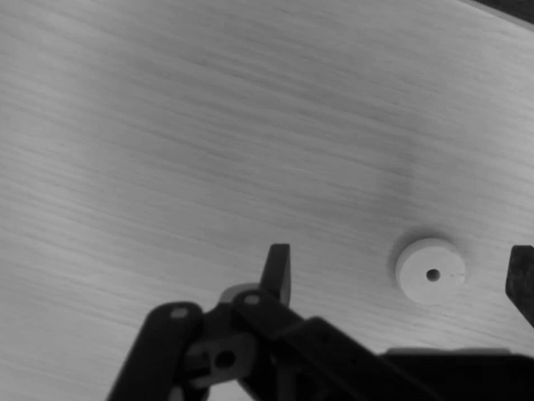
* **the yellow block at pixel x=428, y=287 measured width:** 0.038 meters
